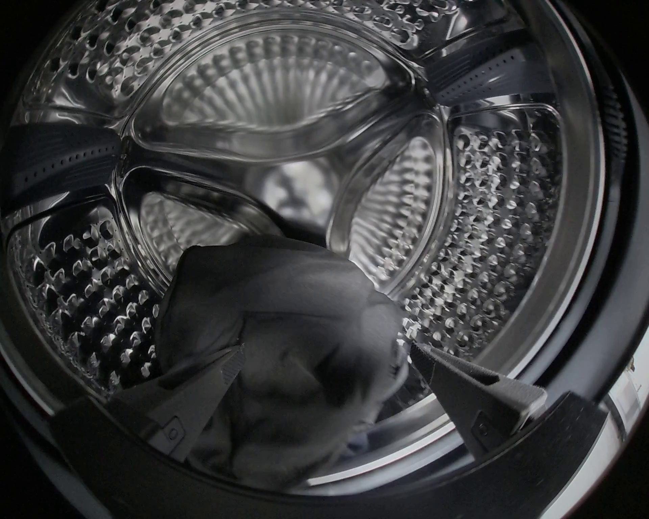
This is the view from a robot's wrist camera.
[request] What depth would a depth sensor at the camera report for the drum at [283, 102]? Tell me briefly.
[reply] The depth is 139 mm.
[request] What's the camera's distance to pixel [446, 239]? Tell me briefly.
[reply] It's 267 mm away.
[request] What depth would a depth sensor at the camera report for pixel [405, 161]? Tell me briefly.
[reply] Roughly 216 mm.
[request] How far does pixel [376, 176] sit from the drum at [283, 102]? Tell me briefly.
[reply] I get 132 mm.
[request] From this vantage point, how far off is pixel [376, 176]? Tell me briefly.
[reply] That's 193 mm.
